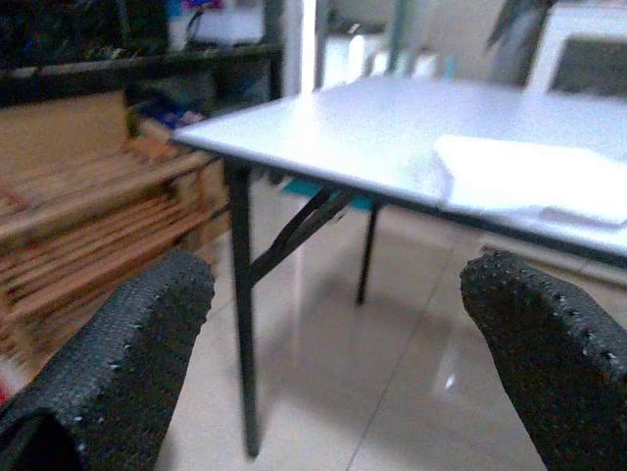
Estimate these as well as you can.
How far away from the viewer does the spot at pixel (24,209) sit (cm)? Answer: 81.7 cm
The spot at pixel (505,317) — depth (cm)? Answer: 8.8 cm
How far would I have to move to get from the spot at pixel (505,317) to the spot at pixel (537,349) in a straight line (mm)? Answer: 12 mm
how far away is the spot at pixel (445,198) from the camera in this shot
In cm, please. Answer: 34.3 cm
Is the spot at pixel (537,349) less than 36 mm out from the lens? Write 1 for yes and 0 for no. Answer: 0
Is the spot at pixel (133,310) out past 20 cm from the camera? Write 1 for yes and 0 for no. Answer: 0
